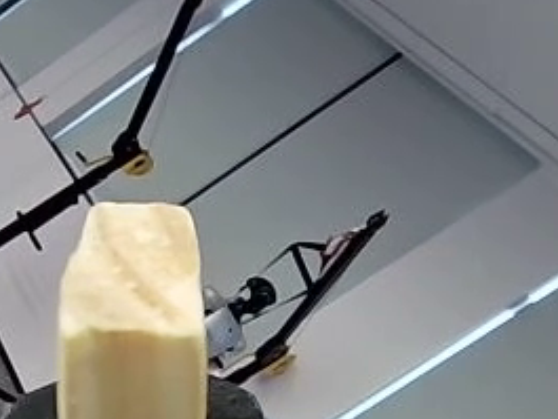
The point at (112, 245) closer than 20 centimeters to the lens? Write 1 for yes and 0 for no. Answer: 1
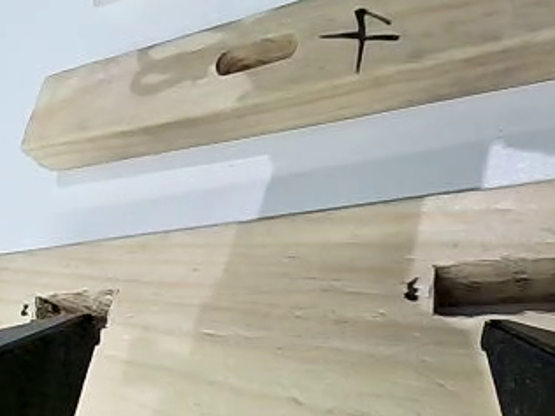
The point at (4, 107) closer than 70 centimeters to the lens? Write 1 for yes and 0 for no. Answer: 1
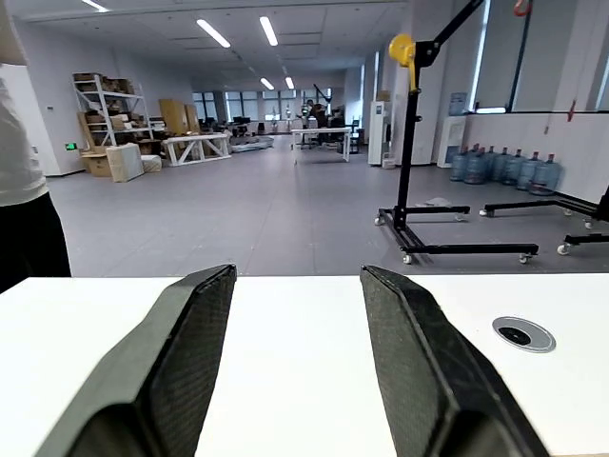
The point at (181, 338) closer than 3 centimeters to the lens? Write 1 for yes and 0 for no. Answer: 0
